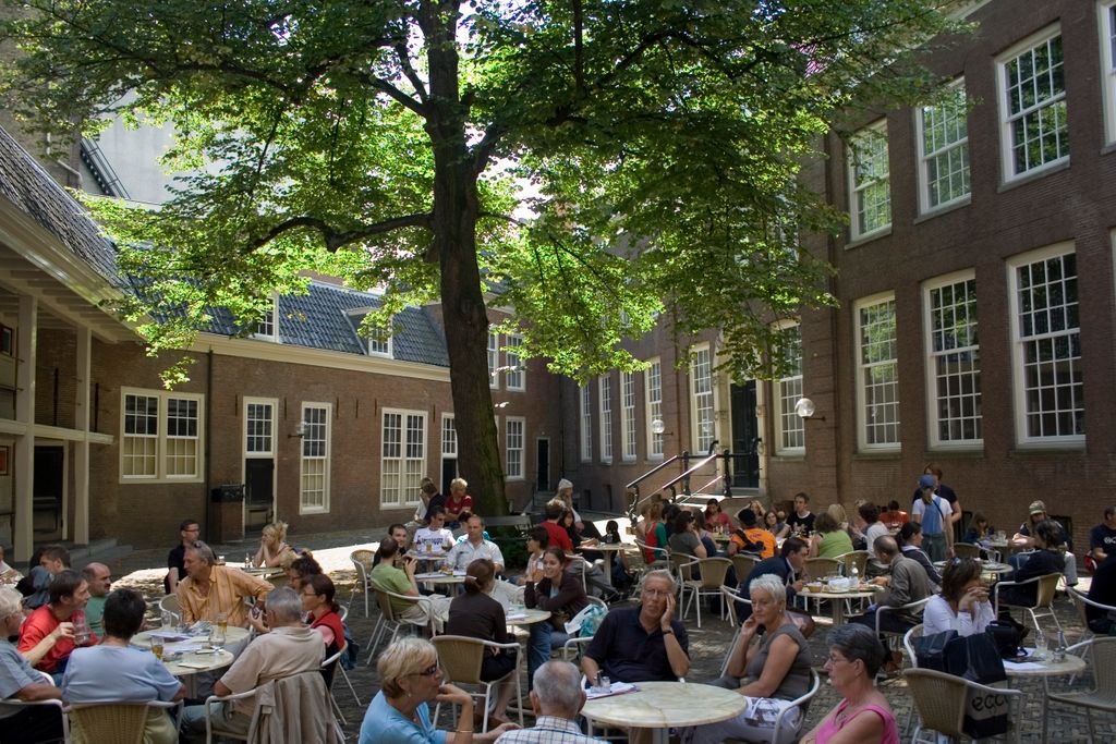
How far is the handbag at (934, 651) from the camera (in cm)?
545.7
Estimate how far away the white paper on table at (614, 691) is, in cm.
498.4
